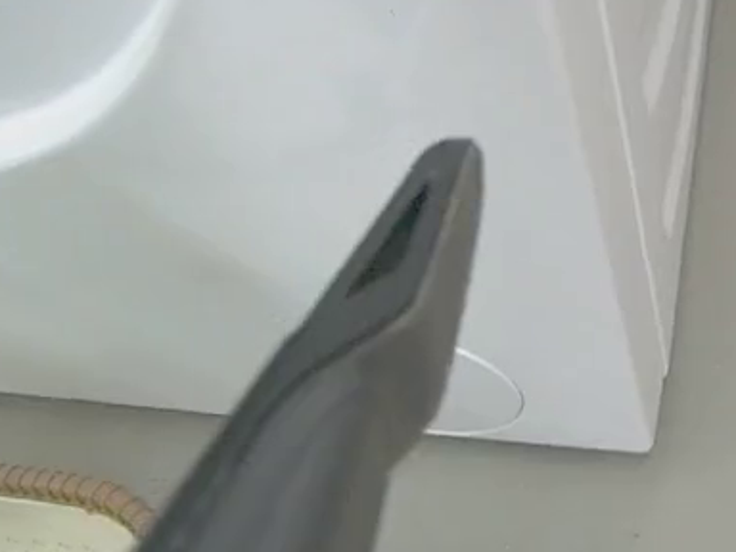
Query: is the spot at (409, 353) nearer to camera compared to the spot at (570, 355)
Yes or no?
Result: yes
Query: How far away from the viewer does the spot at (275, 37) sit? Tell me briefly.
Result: Estimated at 294 mm.
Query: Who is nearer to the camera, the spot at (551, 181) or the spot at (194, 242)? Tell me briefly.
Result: The spot at (551, 181), by the look of it.
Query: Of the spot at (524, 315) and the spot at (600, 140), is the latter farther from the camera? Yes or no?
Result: no
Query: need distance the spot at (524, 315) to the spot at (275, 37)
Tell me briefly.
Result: Roughly 160 mm in a straight line.
